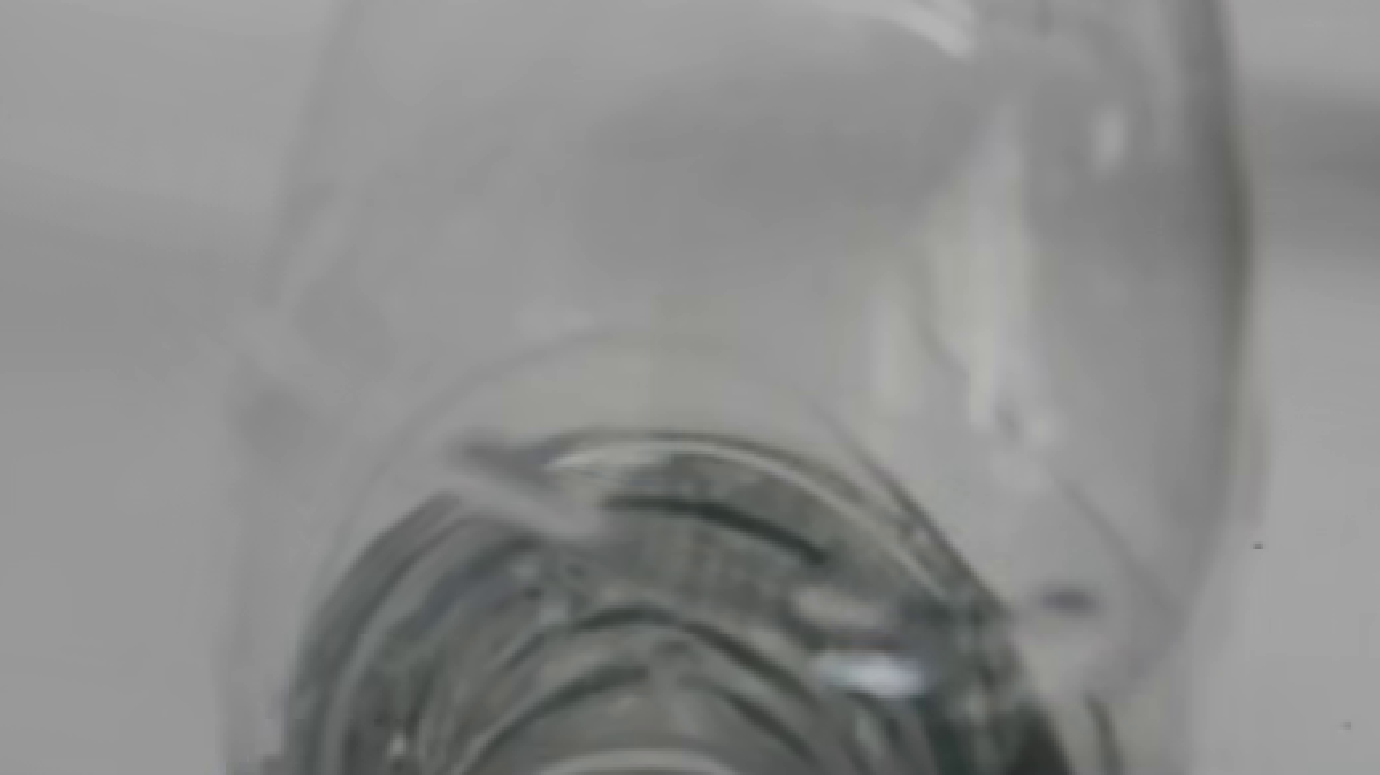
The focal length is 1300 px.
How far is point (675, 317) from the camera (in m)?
0.29
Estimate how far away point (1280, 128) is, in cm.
37.8
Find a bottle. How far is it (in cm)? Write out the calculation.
Pixel: (765, 447)
Edge pixels: (245, 422), (1235, 422)
Size in pixels = 1235 - 245 = 990 px
True size ≈ 20.5 cm
Depth = focal length * true size / size in pixels = 1300 * 20.5 / 990 = 26.9 cm
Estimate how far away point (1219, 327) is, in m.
0.30
